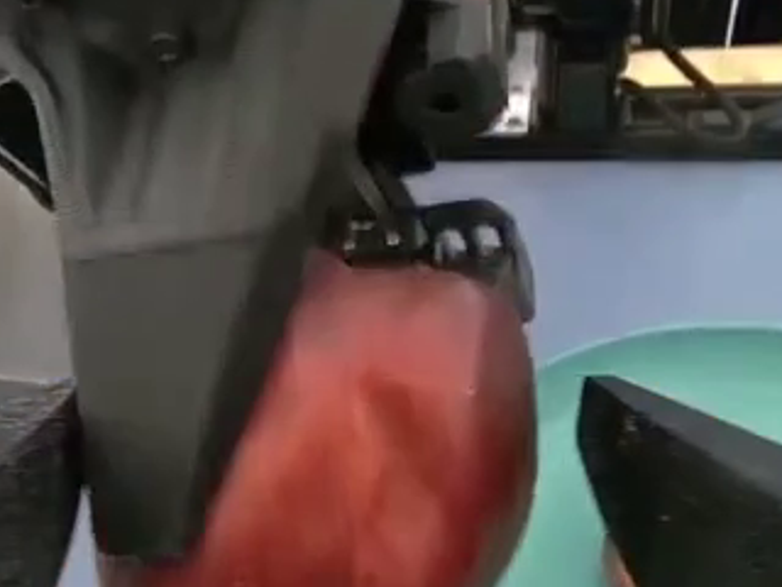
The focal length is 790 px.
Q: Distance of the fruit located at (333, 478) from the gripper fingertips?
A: I estimate 0.7 inches.
